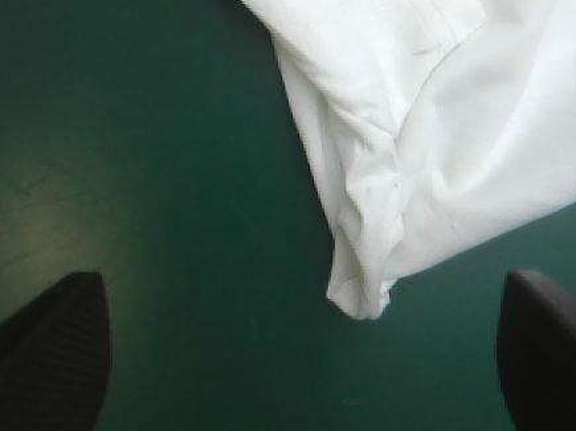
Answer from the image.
Could you estimate how far the point at (555, 165) is from the camera? 23 cm
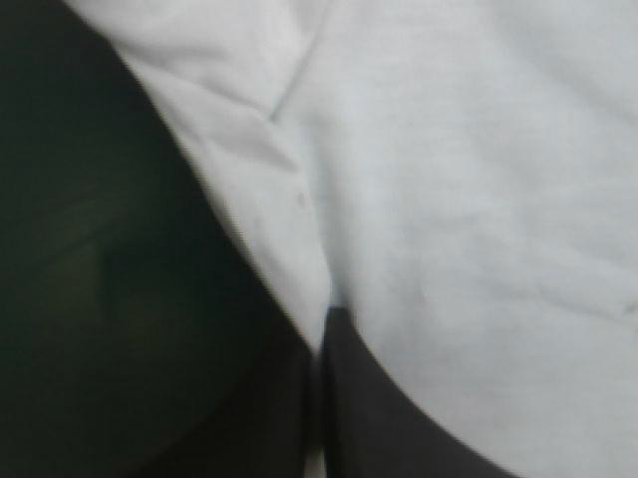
Could you estimate how far the point at (226, 447) is from the camera? 6 cm
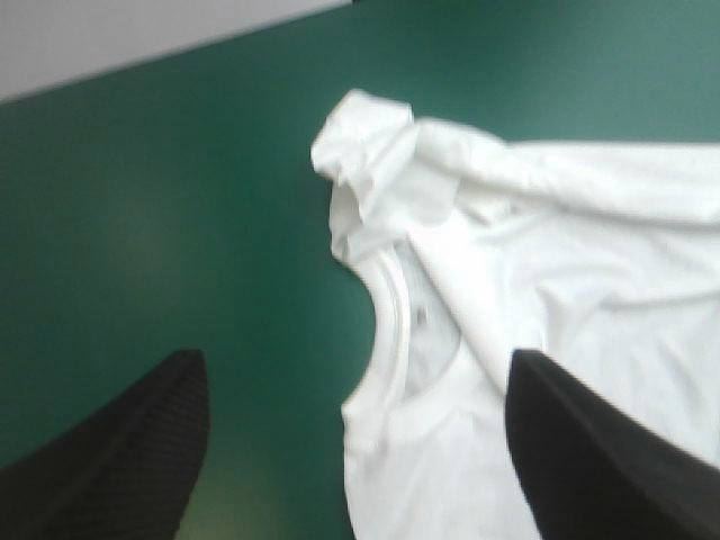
Could you estimate how far the point at (440, 44) is from the camera? 47 cm
